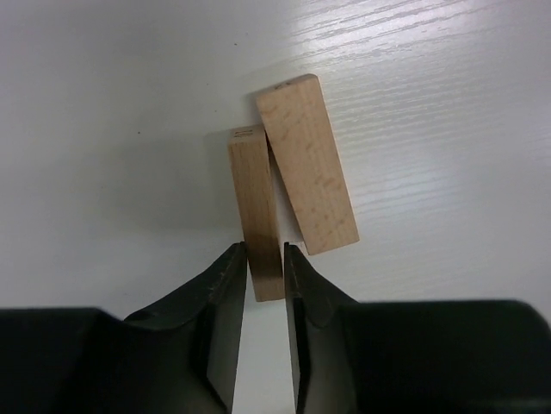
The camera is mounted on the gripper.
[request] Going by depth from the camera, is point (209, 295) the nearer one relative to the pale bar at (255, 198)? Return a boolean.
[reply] true
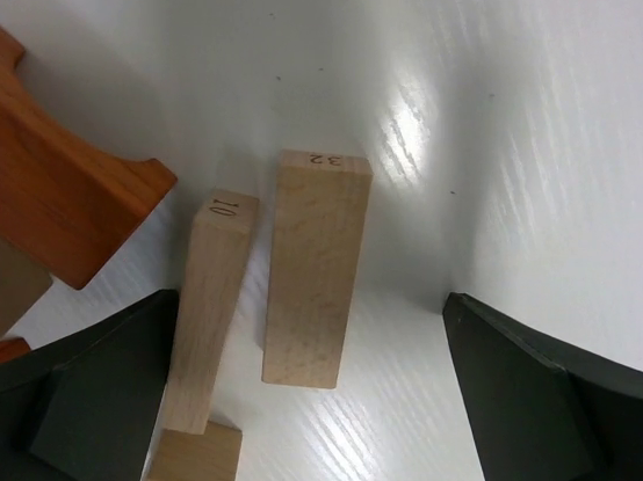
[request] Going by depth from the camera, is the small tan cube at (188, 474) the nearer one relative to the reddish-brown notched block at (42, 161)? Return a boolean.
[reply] false
